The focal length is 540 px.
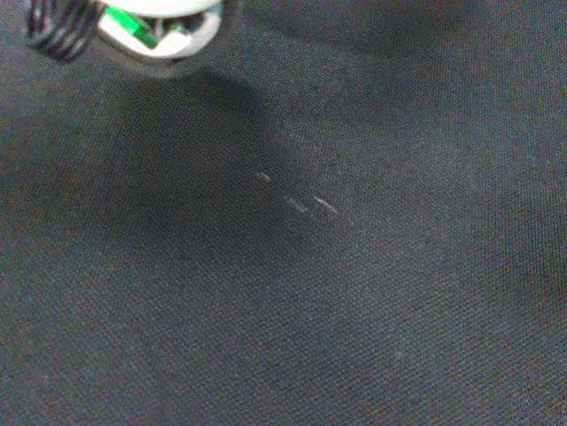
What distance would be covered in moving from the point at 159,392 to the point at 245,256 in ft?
0.100

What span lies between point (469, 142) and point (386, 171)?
0.074ft

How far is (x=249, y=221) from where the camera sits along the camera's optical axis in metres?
0.114

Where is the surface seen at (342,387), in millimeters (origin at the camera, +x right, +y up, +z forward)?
(10, -32, 100)

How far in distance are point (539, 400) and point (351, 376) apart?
36mm

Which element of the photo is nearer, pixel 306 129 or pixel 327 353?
pixel 327 353

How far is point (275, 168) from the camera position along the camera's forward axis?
12.1cm

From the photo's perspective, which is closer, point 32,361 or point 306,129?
point 32,361

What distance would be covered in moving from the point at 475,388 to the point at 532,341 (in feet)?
0.052

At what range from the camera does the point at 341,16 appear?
0.472ft

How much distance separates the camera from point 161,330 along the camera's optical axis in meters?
0.102

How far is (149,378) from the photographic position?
0.098 metres

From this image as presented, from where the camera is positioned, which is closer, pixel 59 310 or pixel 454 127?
pixel 59 310

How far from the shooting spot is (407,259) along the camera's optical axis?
11.3cm

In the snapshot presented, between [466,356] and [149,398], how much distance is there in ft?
0.196

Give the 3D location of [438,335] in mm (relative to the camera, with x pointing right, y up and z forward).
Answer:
(30, -24, 106)

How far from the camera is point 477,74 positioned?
0.139 metres

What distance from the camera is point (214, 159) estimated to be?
0.121 m

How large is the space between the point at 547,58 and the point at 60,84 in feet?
0.403

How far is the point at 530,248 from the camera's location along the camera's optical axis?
11.7 cm

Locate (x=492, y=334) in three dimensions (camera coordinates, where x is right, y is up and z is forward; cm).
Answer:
(4.1, -2.4, 10.8)
